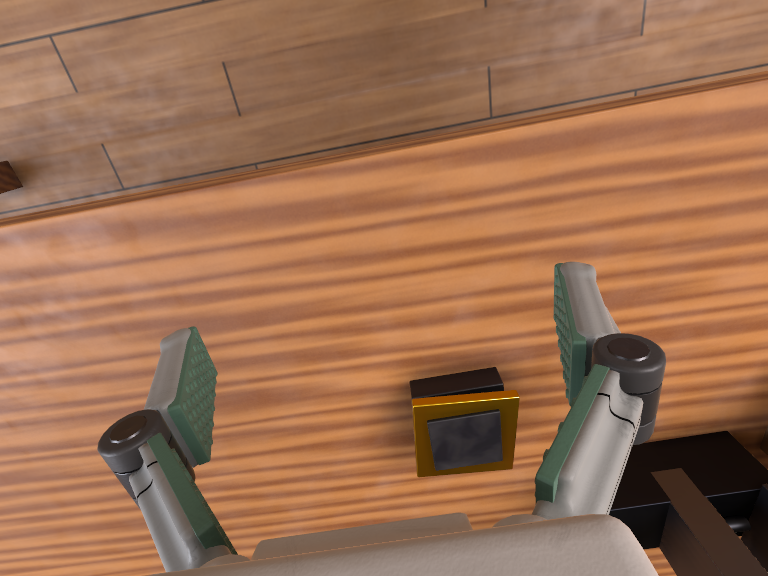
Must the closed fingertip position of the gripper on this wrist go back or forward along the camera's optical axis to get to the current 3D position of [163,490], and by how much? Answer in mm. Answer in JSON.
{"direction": "back", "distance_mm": 70}

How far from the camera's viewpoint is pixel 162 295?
0.39 metres

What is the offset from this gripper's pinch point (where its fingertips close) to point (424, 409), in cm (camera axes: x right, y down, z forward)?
(4.4, 11.1, 24.7)

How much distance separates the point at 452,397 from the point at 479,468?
107 millimetres

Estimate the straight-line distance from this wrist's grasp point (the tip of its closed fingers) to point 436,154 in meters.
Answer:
0.23

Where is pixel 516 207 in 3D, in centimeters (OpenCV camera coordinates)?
(12.2, -7.4, 36.5)

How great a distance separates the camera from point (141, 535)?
1.860ft

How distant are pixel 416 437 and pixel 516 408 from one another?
0.11 metres

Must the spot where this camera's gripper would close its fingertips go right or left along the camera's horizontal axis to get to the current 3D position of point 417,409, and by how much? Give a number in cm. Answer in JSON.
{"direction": "right", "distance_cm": 3.7}

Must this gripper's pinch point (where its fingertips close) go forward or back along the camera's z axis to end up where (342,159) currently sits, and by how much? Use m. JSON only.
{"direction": "forward", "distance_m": 0.189}

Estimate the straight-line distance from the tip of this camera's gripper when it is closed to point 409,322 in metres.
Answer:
0.26

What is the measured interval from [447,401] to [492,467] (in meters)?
0.11

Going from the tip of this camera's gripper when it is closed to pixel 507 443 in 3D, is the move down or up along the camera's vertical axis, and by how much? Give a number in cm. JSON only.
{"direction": "down", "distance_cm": 15.6}

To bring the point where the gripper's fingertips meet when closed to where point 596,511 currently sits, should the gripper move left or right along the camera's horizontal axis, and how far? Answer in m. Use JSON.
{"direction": "right", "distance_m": 0.043}

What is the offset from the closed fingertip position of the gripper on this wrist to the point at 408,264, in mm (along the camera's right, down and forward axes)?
(27, -36, 229)

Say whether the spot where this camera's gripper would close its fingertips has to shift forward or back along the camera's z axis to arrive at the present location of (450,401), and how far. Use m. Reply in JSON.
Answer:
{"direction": "forward", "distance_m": 0.247}

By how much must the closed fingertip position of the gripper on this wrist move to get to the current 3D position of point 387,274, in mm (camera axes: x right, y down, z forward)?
(6, -26, 234)

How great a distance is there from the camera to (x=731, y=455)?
0.48 meters

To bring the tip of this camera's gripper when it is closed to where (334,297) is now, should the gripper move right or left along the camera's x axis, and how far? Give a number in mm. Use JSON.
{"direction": "left", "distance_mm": 47}

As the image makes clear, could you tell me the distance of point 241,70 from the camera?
3.143ft
